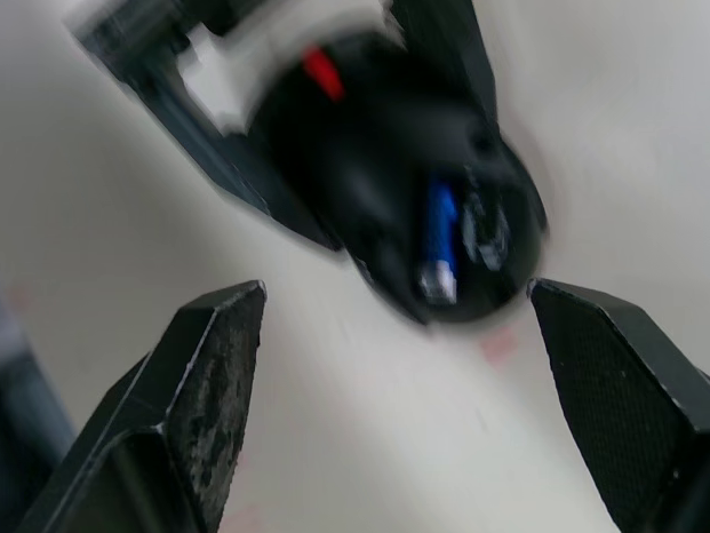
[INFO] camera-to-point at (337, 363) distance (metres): 0.15
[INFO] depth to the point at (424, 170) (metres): 0.13
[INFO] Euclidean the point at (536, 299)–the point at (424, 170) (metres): 0.05
